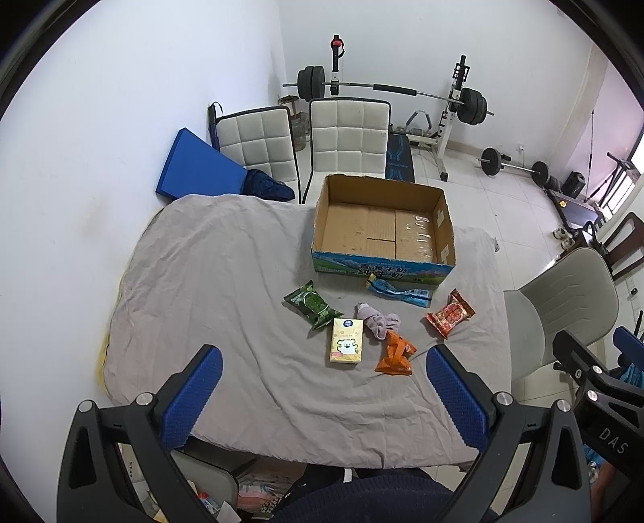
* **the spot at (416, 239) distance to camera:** 64.7 centimeters
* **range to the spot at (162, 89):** 56.2 centimeters
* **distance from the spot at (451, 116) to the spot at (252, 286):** 203.0 centimeters
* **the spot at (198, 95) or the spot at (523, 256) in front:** the spot at (198, 95)
